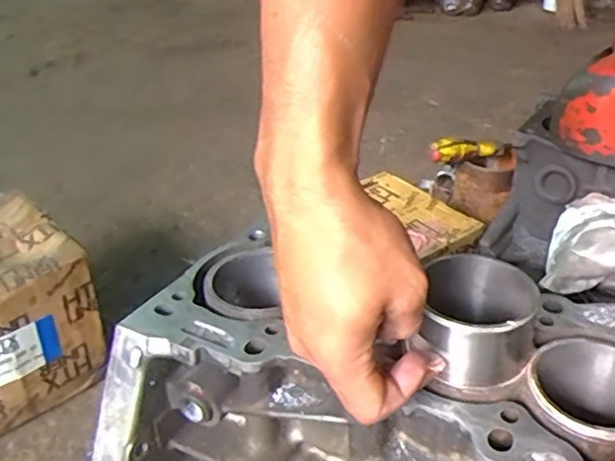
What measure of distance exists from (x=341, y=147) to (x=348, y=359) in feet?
0.34

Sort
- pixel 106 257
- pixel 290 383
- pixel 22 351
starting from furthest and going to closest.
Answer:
pixel 106 257 > pixel 22 351 > pixel 290 383

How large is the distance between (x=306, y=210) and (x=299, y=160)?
24mm

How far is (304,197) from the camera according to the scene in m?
0.29

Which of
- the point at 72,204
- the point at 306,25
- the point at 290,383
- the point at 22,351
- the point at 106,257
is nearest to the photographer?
the point at 306,25

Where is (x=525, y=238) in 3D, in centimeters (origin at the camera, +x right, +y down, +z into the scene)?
(27.1, 0.9, 74.5)

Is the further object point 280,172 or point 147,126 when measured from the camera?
point 147,126

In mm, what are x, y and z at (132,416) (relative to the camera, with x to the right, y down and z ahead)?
(-114, 123, 434)

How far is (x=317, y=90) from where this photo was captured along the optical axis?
0.28m

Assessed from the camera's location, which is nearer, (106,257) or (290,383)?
(290,383)

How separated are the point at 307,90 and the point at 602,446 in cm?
25.1

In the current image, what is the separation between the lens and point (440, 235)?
70.8cm

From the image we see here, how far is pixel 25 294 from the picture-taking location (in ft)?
2.19

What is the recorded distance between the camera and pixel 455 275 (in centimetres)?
40.8

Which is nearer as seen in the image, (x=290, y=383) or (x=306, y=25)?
(x=306, y=25)

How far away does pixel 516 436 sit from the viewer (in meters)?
0.34

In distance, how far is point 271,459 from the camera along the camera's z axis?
0.45m

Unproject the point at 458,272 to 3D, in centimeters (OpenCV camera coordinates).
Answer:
(10.2, 2.8, 40.8)

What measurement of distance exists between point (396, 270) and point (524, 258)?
49.6 centimetres

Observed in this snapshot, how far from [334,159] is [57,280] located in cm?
49.2

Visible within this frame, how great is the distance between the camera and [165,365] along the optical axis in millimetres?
447

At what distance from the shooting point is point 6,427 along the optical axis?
0.72 m
